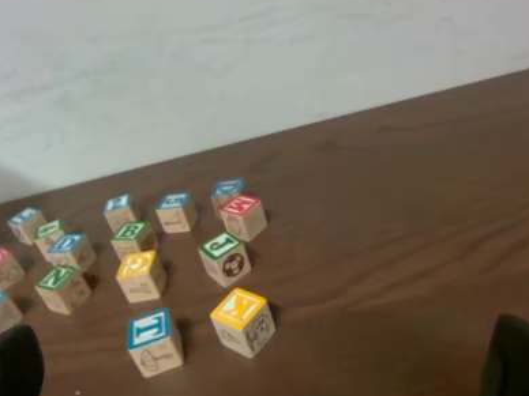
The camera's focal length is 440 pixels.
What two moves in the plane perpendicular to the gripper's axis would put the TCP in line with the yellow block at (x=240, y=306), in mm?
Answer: 12 to the left, 119 down
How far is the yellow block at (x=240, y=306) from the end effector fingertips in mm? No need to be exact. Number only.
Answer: 210
